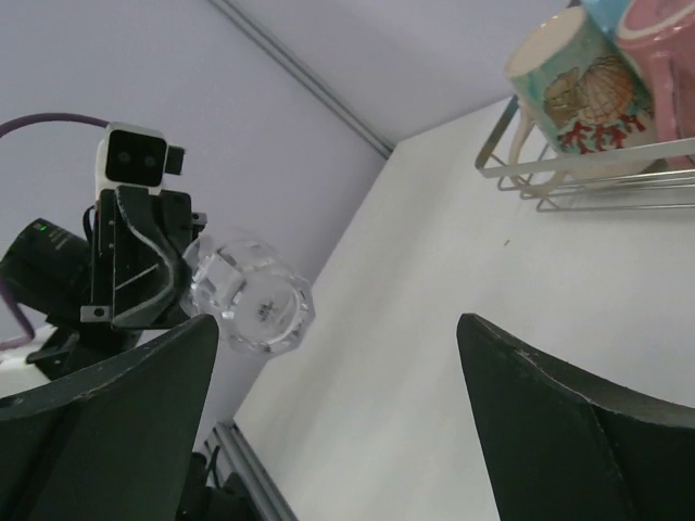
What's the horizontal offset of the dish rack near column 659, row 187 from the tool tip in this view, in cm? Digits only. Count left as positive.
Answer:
-27.6
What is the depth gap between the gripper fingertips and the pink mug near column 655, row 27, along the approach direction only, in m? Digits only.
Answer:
0.224
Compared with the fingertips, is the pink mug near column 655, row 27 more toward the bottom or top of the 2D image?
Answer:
top
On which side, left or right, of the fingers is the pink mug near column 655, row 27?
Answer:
right
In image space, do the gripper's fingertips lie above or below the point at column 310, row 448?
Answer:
above
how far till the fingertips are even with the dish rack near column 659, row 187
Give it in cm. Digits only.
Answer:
20.5
